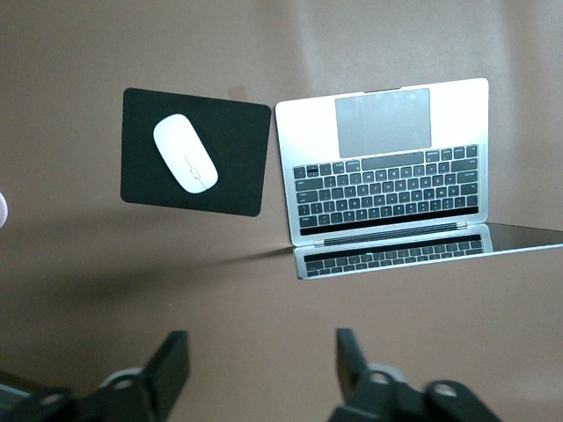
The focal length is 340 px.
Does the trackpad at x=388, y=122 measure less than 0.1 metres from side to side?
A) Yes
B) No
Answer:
A
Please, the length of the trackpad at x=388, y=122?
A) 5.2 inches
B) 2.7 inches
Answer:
A
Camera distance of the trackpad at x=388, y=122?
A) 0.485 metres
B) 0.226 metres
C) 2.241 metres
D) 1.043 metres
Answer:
A
